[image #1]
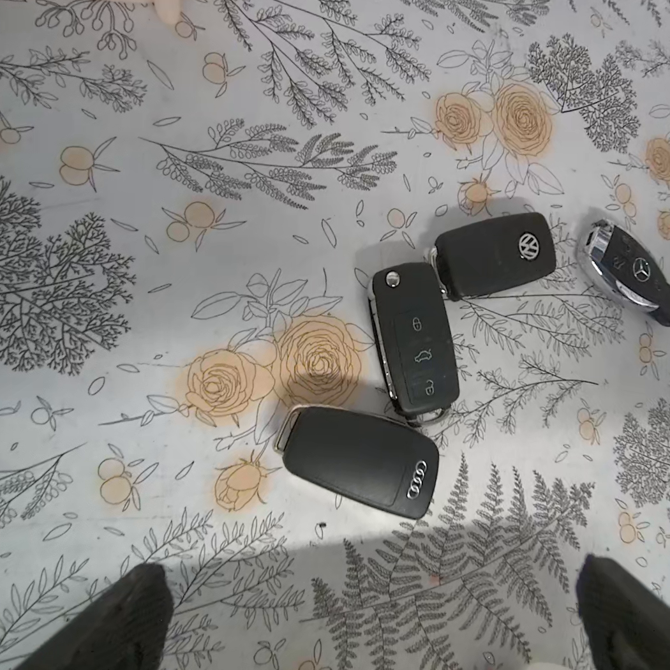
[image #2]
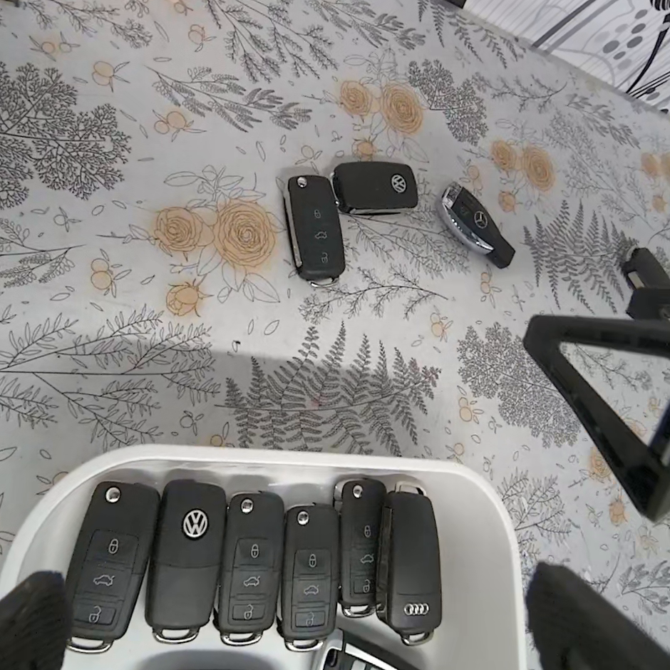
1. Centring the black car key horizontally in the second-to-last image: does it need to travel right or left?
Left.
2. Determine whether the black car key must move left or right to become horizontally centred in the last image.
Right.
